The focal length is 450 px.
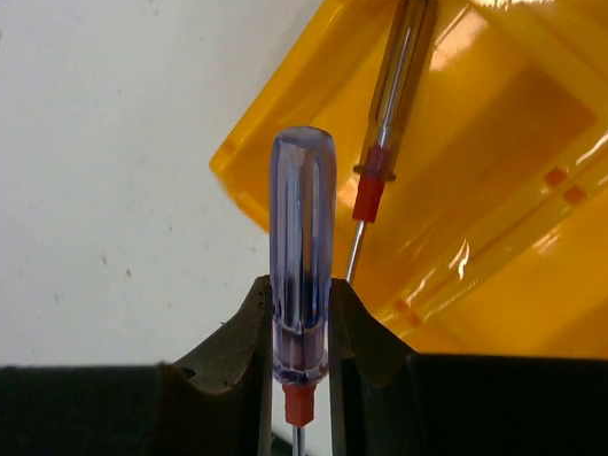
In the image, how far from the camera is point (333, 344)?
0.300 feet

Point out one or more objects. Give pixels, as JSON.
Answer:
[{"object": "clear-handled screwdriver", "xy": [301, 241]}]

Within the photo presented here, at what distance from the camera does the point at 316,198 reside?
0.115m

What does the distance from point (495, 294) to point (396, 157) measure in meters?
0.105

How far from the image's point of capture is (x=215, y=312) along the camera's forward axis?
368 mm

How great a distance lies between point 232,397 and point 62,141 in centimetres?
38.0

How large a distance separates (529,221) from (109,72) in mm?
296

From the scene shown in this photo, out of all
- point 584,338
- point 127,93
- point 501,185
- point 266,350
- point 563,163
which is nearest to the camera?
point 266,350

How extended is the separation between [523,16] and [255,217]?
0.169 m

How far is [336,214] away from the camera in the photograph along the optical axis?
0.288 metres

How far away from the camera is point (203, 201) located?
1.096ft

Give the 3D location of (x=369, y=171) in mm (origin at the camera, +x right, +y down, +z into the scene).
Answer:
(35, -30, 242)

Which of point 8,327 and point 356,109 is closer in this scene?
point 356,109

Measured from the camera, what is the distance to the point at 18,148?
0.389 metres

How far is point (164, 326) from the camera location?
1.300ft

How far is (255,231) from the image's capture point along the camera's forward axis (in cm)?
32.6

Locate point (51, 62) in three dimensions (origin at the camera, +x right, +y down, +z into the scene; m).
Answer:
(-0.195, -0.127, 0.343)

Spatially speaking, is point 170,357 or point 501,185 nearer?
point 501,185
